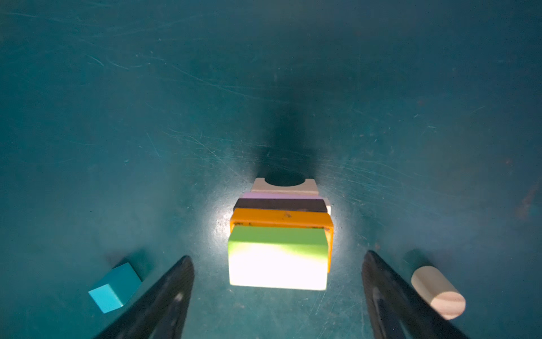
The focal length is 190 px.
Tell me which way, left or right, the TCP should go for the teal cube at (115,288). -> In the photo, the teal cube at (115,288) is found to the left of the gripper.
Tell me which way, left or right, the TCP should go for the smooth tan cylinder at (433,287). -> In the photo, the smooth tan cylinder at (433,287) is found to the right of the gripper.
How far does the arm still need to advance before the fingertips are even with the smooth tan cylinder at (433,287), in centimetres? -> In the gripper's forward direction, the gap from the tips to the smooth tan cylinder at (433,287) measures 4.5 cm.
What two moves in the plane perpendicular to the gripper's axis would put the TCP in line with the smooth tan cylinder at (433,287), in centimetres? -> The in-plane displacement from the gripper axis to the smooth tan cylinder at (433,287) amounts to 15.4 cm to the right and 9.8 cm down.
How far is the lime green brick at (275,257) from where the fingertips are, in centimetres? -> The distance from the fingertips to the lime green brick at (275,257) is 0.4 cm.
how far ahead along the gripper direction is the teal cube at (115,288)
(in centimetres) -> The approach-axis offset between the TCP and the teal cube at (115,288) is 6.4 cm.
